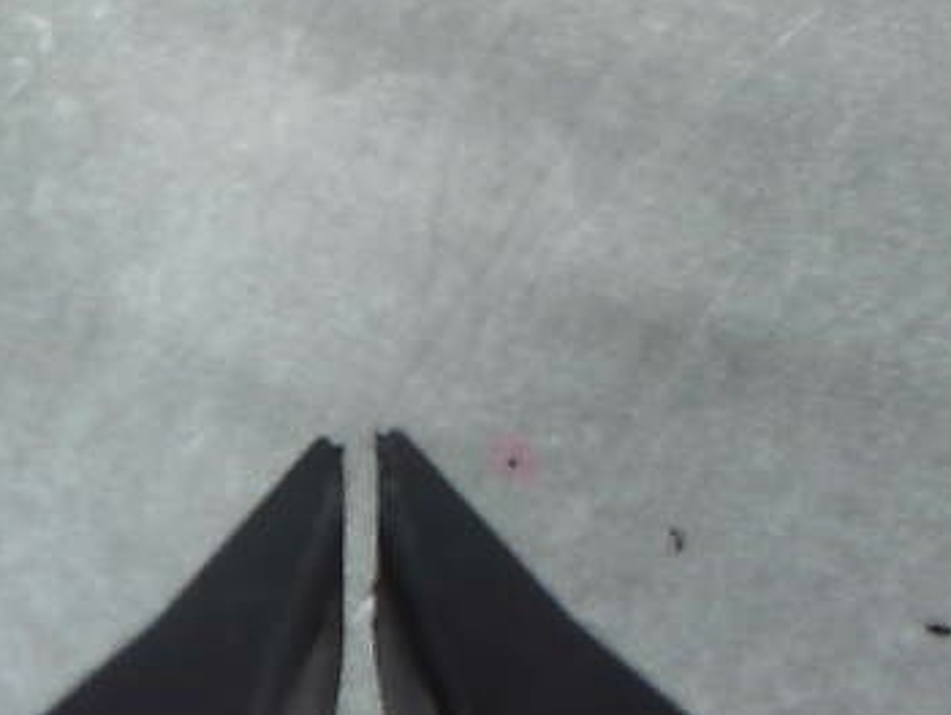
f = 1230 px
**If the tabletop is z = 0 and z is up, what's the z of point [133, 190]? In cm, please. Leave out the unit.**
0.0

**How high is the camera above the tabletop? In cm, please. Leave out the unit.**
27.4

